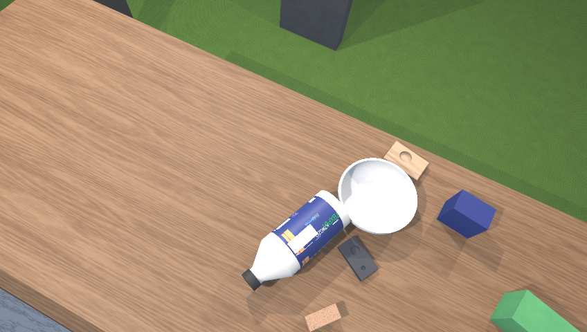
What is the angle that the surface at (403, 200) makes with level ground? 41°
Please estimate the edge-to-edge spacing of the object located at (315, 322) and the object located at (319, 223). 5.9 cm
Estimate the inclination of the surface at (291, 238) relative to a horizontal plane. 4°
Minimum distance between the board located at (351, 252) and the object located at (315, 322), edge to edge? 5.7 cm
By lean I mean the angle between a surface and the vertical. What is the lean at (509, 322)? 0°
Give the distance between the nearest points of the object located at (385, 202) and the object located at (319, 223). 0.5 cm
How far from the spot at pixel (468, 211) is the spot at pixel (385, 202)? 13.0 cm
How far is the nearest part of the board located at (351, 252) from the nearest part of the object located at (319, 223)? 2.0 cm
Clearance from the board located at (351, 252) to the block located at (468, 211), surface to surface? 14.4 cm
